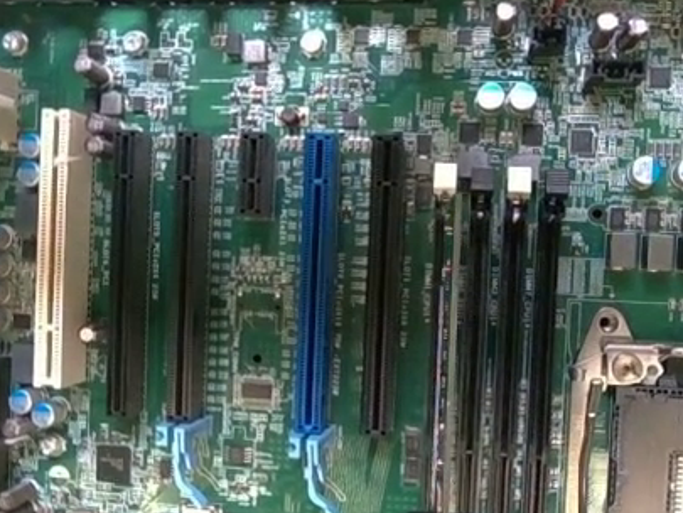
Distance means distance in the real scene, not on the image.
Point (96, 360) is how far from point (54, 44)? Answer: 4.1 inches
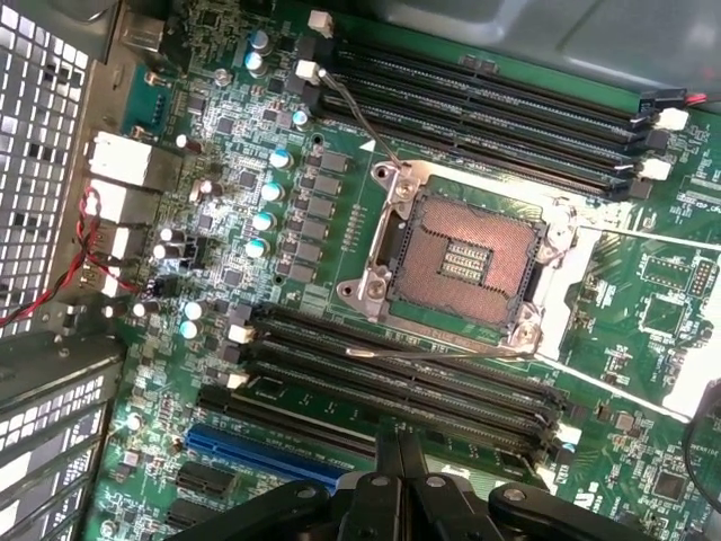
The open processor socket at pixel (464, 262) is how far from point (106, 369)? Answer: 6.8 inches
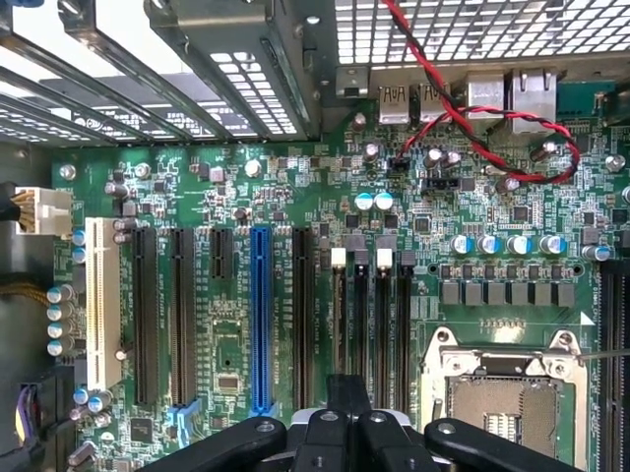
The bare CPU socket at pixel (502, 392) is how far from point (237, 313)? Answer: 5.3 inches
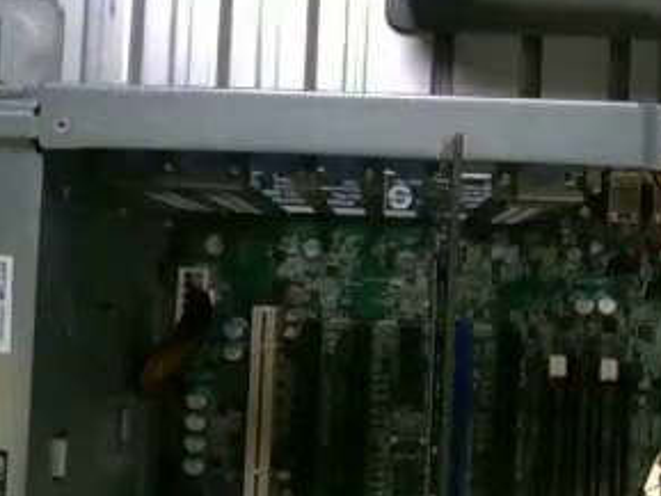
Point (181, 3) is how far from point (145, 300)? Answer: 5.7 inches
